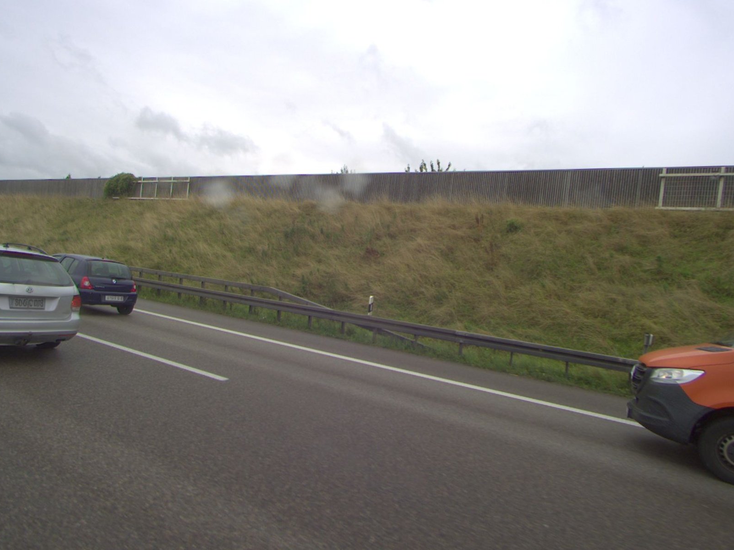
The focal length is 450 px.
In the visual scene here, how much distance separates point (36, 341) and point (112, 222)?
33.7 meters

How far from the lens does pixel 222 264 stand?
23844 mm

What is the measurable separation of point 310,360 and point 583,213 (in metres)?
16.7

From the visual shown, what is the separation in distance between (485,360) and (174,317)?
8817mm

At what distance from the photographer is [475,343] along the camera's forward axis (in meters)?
12.0

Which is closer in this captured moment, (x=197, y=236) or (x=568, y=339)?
(x=568, y=339)

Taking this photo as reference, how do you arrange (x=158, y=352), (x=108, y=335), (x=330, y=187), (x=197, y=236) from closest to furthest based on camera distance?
(x=108, y=335) < (x=158, y=352) < (x=197, y=236) < (x=330, y=187)

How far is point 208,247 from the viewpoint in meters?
25.7

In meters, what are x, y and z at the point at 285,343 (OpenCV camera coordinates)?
(-1.97, 1.59, 10.74)

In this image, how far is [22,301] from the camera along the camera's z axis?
15.2 ft

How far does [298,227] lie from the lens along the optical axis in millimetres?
24259

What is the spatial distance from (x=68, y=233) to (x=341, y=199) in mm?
22119

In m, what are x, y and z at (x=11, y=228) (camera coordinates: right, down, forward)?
(-31.41, -3.92, 38.92)

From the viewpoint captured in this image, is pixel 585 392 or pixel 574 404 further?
pixel 585 392

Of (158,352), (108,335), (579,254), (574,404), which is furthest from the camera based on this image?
(579,254)

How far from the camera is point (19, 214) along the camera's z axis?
141 ft

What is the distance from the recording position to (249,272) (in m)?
22.2

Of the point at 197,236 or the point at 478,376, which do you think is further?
the point at 197,236

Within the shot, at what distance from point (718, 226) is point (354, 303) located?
47.7 ft

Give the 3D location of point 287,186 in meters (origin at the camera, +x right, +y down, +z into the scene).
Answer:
(-5.58, -5.96, 31.57)

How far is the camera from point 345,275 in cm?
1995

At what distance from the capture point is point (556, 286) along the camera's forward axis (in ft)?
53.7

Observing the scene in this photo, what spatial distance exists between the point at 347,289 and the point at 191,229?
1463cm
